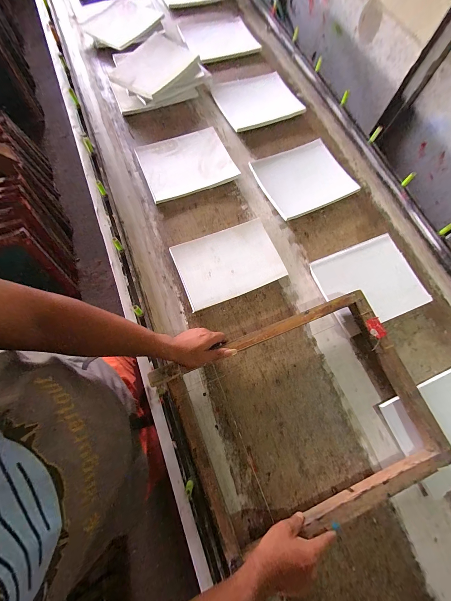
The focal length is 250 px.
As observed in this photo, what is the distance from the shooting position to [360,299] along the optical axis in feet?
2.011

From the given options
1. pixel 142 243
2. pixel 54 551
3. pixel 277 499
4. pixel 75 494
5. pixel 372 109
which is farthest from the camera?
pixel 372 109

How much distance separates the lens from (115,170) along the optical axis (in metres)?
0.789

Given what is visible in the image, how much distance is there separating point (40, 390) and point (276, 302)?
1.730ft

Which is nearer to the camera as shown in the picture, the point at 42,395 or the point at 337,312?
the point at 42,395

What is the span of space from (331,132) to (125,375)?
1009mm

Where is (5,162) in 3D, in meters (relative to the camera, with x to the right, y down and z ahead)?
(-1.014, -0.637, 1.168)

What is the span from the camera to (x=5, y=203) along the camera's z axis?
114.1 cm

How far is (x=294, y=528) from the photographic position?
456mm

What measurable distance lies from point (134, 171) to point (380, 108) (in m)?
1.010

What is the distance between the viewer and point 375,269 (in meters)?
0.681

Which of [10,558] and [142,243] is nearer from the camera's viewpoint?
[10,558]

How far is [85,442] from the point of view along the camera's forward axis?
32.7cm

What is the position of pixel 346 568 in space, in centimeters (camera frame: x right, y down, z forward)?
(23.6, 52.4, 49.5)

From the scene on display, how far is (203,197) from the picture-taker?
758 mm

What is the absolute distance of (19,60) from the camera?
163.6cm

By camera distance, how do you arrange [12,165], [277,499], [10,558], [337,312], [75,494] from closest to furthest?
1. [10,558]
2. [75,494]
3. [277,499]
4. [337,312]
5. [12,165]

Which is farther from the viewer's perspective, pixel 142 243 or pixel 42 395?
pixel 142 243

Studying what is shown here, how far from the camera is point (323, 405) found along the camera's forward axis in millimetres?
592

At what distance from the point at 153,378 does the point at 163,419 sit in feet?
0.377

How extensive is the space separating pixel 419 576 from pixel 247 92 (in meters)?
1.351

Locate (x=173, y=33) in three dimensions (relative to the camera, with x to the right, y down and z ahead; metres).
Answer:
(-0.197, -1.004, 0.952)

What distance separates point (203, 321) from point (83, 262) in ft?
3.954
